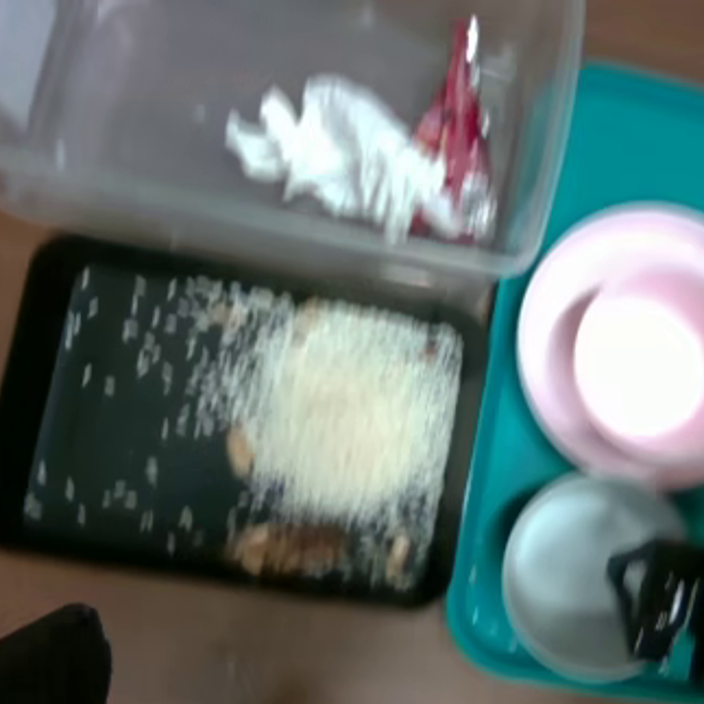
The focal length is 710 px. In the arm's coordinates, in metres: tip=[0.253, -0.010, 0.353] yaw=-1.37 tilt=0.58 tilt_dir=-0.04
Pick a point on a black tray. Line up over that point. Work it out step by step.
Black tray: at (22, 508)
Spot straight below the gripper: (357, 508)
Error right in the image ≈ -0.198 m
Error up in the image ≈ -0.001 m
Image right, in the arm's axes = (cos(yaw), sin(yaw)) = (cos(-1.37), sin(-1.37)) = (0.199, -0.980)
Image up, in the arm's axes = (-sin(yaw), cos(yaw)) = (0.980, 0.199)
Move = error right × image right + error up × image up = -0.198 × (0.199, -0.980) + (-0.001) × (0.980, 0.199) = (-0.040, 0.194) m
Goal = tip + move = (0.253, -0.010) + (-0.040, 0.194) = (0.213, 0.184) m
Distance to move = √((-0.040)² + 0.194²) = 0.198 m
Lined up before moving (within 0.02 m)? 0.198 ≥ 0.02, so no
